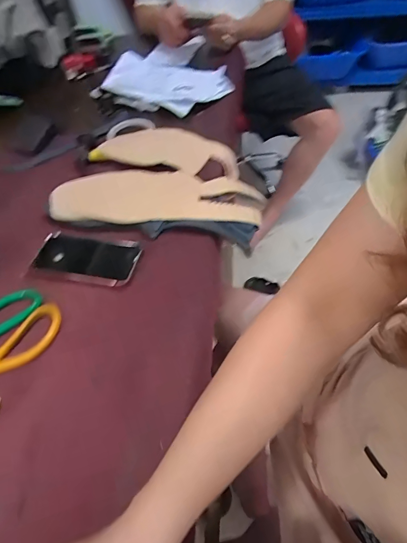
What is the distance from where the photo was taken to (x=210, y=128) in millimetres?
828

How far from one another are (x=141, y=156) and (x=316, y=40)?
196.1 cm

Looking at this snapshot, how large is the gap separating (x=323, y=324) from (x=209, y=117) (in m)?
0.680

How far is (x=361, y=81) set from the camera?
6.753 ft

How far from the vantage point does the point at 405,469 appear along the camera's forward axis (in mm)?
274

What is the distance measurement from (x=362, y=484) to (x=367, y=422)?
0.176ft

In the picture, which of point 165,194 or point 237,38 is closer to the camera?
point 165,194

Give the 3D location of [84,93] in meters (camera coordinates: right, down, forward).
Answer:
(-0.303, -0.451, 0.868)

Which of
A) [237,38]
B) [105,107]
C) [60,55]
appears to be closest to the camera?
[105,107]

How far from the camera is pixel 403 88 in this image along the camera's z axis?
149.9 centimetres

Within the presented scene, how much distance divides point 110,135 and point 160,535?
67.8cm

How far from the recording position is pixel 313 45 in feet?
6.625

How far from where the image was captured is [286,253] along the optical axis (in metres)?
1.368

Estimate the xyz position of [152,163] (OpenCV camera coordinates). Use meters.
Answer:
(-0.093, -0.194, 0.615)

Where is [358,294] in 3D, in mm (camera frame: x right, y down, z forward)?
(114, 17, 251)

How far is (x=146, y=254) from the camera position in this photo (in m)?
0.489

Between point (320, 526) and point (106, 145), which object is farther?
point (106, 145)

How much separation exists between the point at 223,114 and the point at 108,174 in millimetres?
398

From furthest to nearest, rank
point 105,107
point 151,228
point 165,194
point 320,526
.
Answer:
point 105,107 → point 165,194 → point 151,228 → point 320,526

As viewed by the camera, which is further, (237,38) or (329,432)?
(237,38)

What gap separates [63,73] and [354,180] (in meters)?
1.243

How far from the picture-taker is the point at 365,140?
59.15 inches

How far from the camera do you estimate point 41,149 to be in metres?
0.673
